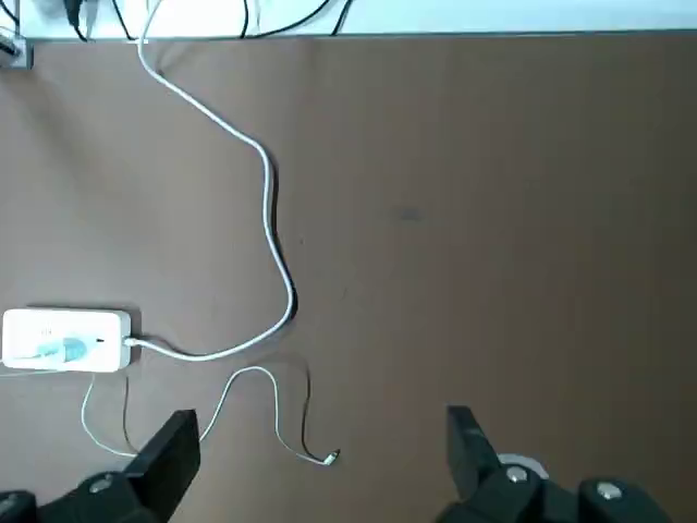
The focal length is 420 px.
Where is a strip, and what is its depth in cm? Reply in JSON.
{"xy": [66, 339], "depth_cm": 61.5}
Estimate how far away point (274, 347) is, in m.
0.630
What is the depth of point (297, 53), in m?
0.622
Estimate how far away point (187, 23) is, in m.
0.630
